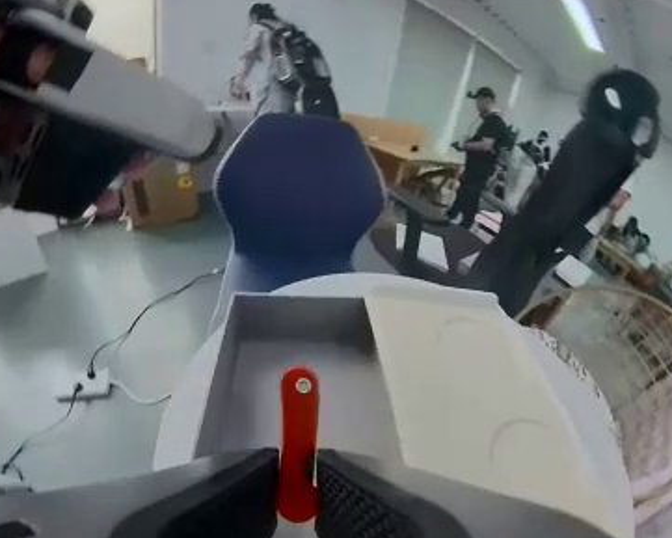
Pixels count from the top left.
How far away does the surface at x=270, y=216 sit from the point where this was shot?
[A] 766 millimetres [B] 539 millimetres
[A]
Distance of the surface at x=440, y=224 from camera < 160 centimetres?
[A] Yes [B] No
[A]
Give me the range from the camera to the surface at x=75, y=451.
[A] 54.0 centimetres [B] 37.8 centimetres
[A]
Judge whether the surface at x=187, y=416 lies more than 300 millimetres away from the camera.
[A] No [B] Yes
[A]
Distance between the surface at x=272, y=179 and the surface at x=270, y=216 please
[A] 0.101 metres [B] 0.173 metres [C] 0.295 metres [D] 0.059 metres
[A]
